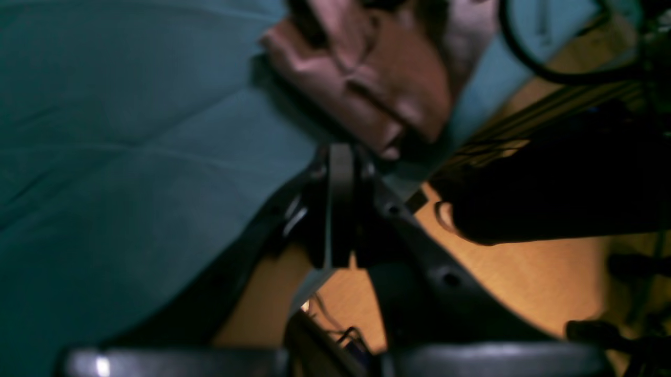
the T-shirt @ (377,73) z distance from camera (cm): 23.0
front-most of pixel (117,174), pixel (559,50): pixel (117,174)
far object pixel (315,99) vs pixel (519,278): pixel (519,278)
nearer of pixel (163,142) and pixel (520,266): pixel (163,142)
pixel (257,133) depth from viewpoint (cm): 23.6
